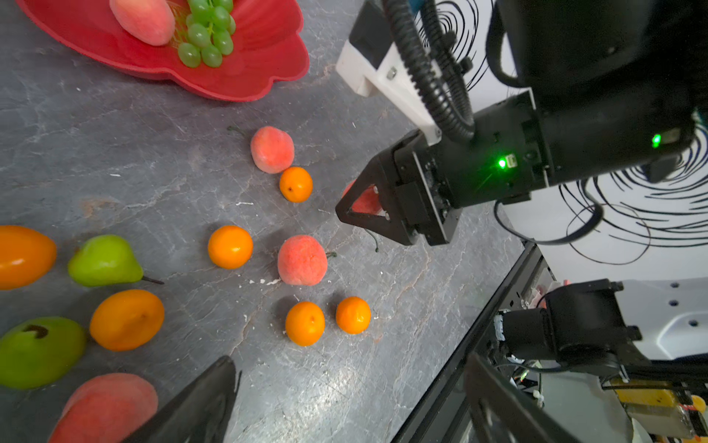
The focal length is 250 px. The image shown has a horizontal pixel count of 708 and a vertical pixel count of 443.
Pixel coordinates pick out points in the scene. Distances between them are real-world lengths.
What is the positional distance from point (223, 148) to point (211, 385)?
0.215 meters

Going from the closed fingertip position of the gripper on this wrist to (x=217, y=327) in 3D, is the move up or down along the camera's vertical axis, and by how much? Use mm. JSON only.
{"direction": "down", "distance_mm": 23}

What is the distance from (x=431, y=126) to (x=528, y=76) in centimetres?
5.3

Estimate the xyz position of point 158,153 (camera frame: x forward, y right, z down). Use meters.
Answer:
(0.207, -0.161, -0.055)

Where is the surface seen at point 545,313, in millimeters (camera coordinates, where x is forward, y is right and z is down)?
(326, 256, 110)

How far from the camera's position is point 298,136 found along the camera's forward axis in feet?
0.982

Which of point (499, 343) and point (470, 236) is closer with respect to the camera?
point (499, 343)

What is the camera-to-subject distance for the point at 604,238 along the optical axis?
50.3 cm

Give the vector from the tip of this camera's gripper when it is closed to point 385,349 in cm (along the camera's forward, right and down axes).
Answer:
(16.8, 3.7, 7.4)

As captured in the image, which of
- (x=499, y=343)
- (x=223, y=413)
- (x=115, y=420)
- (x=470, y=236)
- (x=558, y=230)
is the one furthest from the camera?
(x=558, y=230)

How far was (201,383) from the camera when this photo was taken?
7.7cm

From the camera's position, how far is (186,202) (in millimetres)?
206

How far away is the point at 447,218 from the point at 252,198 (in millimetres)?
177

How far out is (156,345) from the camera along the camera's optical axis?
0.166 metres

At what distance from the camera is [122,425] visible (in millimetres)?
122

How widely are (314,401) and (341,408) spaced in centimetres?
2.7

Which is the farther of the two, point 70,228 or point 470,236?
point 470,236

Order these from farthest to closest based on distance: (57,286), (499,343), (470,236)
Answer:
(470,236), (499,343), (57,286)

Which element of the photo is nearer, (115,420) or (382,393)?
(115,420)

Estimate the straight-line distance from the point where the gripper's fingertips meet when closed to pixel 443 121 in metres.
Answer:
0.107

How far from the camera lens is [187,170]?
0.216 meters

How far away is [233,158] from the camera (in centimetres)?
24.4

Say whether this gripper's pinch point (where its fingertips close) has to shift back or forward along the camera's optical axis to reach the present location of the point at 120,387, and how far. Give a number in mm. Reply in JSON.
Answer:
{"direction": "forward", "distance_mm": 37}

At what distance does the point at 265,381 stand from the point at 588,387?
633mm

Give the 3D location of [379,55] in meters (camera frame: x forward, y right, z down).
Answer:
(0.161, 0.019, -0.102)

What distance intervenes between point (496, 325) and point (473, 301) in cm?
4.2

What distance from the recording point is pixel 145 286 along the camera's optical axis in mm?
173
